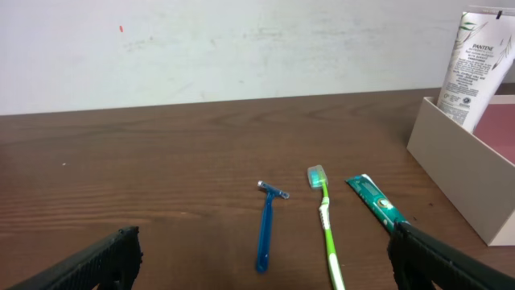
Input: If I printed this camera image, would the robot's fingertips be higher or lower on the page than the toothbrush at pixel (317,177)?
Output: lower
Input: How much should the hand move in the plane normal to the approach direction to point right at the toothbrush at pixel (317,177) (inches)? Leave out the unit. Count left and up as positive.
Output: -3, -5
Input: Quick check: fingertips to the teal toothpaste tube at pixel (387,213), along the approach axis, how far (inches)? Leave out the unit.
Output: 6
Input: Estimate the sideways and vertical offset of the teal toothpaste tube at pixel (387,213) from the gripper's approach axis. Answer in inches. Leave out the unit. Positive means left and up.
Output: -6, -5
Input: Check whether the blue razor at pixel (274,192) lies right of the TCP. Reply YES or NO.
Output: YES
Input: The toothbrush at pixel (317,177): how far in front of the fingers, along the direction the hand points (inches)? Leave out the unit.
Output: 9
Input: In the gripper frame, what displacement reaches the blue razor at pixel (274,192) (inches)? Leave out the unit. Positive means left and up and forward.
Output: -1, -5, 8
